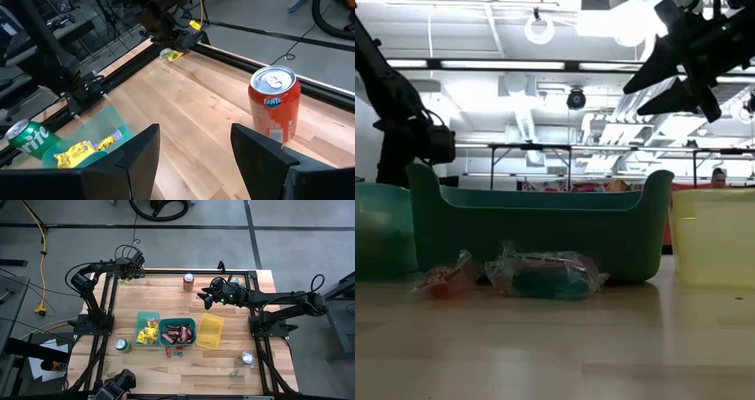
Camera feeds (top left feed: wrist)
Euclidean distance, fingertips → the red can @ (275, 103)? ~16.4 cm
